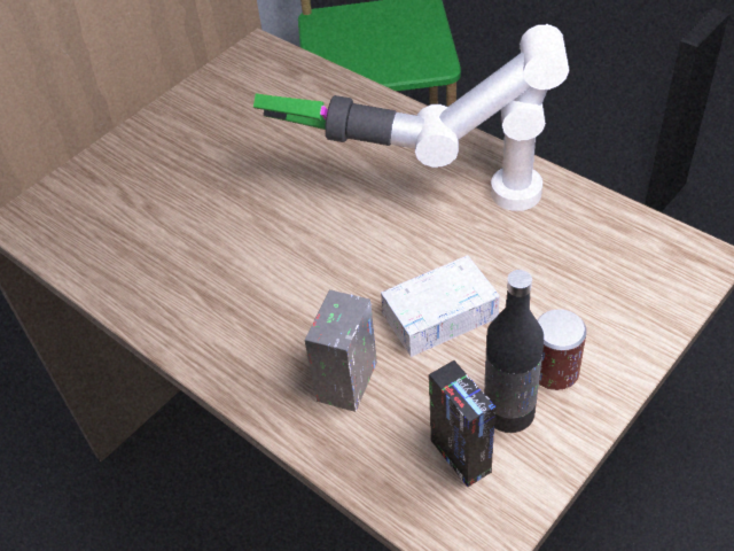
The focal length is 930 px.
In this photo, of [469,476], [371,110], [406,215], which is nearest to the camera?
[469,476]

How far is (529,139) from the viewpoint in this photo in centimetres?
155.4

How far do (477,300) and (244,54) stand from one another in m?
0.89

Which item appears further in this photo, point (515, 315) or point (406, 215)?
point (406, 215)

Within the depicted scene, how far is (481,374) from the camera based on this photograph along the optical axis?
4.698ft

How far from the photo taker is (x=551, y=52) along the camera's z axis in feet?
4.62

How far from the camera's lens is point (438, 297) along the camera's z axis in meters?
1.46

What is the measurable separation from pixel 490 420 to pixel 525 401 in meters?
0.11

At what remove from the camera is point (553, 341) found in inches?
52.29

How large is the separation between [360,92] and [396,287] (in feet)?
1.91

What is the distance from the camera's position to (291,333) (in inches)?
59.47

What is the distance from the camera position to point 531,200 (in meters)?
1.64

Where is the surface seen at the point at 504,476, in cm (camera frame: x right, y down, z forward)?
(19.3, 28.4, 131.6)

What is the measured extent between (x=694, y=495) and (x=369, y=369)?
1151mm

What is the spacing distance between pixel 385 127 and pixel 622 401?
0.56 m

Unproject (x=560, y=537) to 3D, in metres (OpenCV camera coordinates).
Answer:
(0.446, 0.605, 2.155)

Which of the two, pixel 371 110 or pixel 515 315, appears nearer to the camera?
pixel 515 315

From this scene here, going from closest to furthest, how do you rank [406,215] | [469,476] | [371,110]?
[469,476], [371,110], [406,215]

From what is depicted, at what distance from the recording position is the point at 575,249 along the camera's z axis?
5.201 ft

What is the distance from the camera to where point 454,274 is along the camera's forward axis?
1.49m

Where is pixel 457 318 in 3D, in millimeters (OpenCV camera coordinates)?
(140, 67, 1447)

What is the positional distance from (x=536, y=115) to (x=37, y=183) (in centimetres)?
96.3
